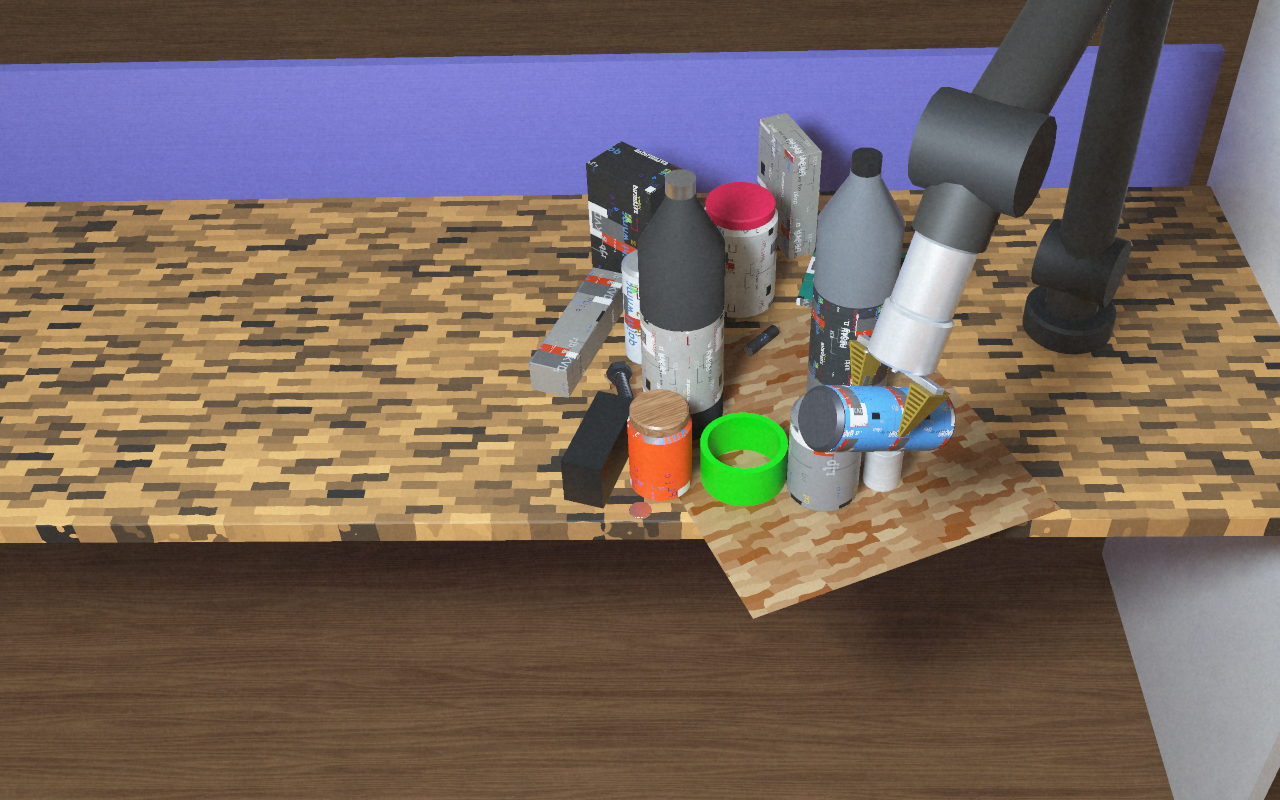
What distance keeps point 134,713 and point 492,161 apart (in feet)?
3.35

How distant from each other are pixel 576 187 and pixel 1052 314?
2.374 ft

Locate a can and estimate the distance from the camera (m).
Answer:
(868, 420), 1.115 m

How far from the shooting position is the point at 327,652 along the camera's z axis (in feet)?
7.48

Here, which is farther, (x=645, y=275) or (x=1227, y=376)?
(x=1227, y=376)

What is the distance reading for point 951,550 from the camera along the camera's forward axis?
94.59 inches

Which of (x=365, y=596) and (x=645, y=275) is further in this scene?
(x=365, y=596)

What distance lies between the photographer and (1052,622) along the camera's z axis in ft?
7.49

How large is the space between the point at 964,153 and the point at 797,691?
51.95 inches

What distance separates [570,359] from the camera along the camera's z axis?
1594 mm

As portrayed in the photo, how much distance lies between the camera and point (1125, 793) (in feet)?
6.73

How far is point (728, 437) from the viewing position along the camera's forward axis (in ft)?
4.99

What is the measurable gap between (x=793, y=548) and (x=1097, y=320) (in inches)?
18.98

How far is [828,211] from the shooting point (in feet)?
4.70

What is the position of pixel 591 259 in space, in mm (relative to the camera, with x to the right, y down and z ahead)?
(-61, -178, 1800)

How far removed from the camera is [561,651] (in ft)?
7.45

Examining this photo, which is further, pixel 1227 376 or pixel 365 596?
pixel 365 596

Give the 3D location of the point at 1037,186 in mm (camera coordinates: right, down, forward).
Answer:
(302, -162, 1080)
